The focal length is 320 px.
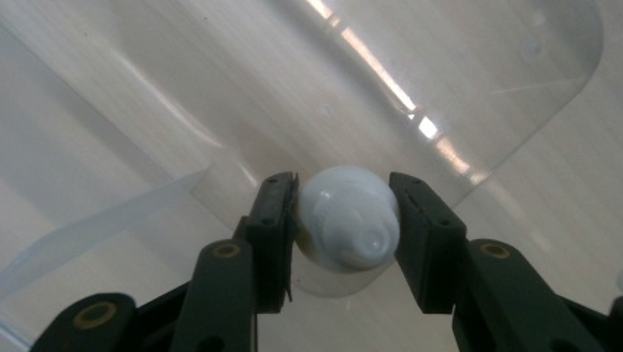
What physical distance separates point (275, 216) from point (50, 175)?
13.0cm

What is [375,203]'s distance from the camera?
0.080m

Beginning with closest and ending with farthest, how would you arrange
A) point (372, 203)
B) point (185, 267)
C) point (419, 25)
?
point (372, 203)
point (419, 25)
point (185, 267)

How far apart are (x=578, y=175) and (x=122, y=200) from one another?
21.5 centimetres

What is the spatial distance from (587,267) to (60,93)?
263 mm

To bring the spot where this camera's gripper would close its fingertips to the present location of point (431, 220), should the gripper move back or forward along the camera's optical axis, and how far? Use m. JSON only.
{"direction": "back", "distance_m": 0.037}

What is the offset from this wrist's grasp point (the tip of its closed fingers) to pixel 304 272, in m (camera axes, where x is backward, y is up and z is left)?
(-0.045, -0.039, 0.012)

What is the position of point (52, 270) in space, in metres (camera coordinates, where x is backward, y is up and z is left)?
(-0.156, -0.046, 0.127)

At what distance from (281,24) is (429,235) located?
4.14 inches

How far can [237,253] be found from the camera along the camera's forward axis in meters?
0.069

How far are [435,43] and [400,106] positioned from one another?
0.030 metres

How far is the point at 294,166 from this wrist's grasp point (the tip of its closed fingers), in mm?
40

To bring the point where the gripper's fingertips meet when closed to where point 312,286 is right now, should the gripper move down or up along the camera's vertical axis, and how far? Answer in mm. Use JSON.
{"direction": "down", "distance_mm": 47}

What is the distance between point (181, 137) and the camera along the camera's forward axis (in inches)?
5.61

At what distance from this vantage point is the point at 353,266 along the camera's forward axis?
78 millimetres

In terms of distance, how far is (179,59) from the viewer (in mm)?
135

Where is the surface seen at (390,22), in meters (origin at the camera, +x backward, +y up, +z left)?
(-0.133, 0.065, -0.034)

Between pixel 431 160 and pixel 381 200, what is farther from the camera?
pixel 431 160

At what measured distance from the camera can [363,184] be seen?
87 mm

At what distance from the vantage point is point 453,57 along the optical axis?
0.137 metres

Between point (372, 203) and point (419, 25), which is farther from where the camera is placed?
point (419, 25)

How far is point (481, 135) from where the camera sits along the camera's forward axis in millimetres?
144

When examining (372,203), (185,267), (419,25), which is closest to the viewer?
(372,203)

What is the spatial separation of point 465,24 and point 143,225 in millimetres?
170

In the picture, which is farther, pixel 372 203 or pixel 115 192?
pixel 115 192

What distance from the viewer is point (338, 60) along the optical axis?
13.6 cm

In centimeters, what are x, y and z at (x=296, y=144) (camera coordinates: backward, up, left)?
(-14.4, 1.5, 0.6)
